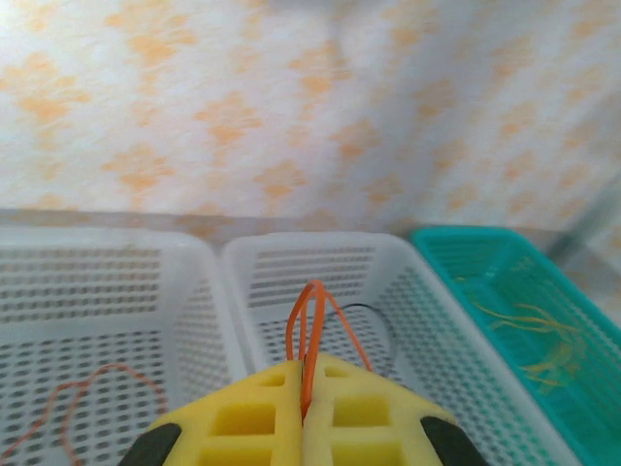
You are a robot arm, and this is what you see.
As far as I can tell, the surface at (247, 402) is 0.071 m from the camera.
The depth of the surface at (456, 253) is 0.610 m.
The surface at (31, 276) sits 0.339 m from the camera.
The camera sees the surface at (213, 99) at a depth of 0.332 m.
Seen from the camera, the surface at (145, 165) lies at a depth of 0.352 m.
The surface at (422, 57) appears at a camera distance of 0.372 m.
